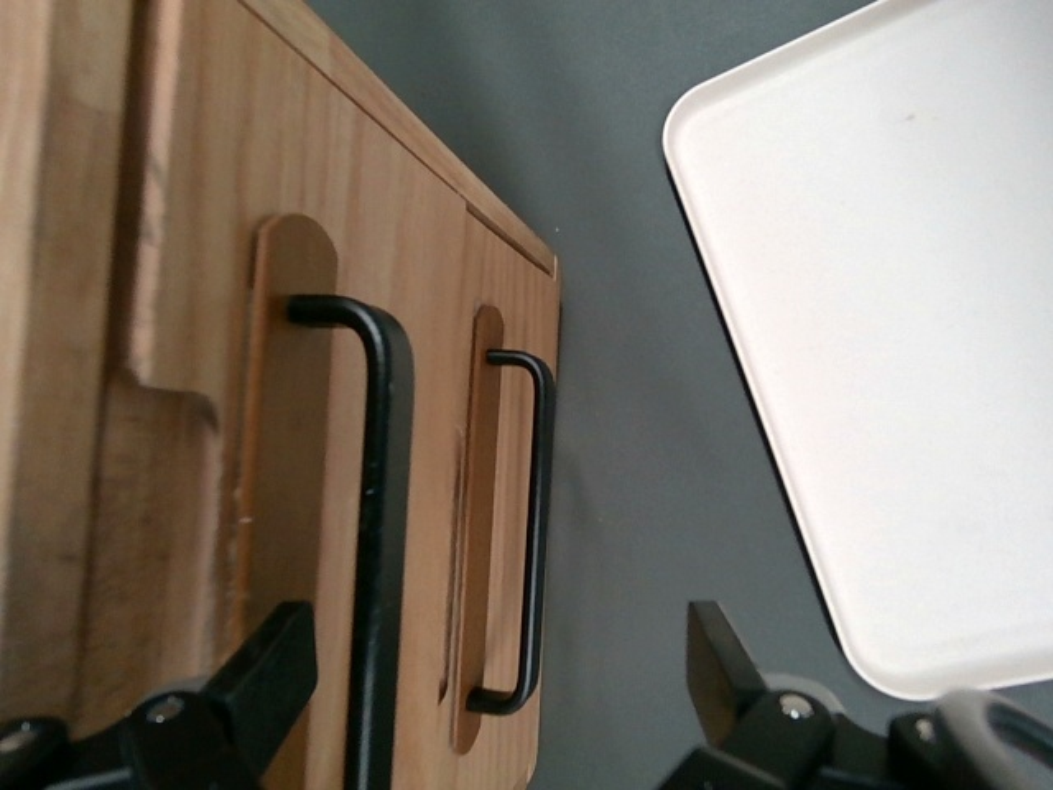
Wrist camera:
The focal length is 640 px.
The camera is 42 cm above the work surface.
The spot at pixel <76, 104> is 33 cm above the work surface.
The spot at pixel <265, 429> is 29 cm above the work surface.
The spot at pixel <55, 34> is 34 cm above the work surface.
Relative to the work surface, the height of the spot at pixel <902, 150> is 0 cm.
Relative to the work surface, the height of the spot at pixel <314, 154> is 27 cm.
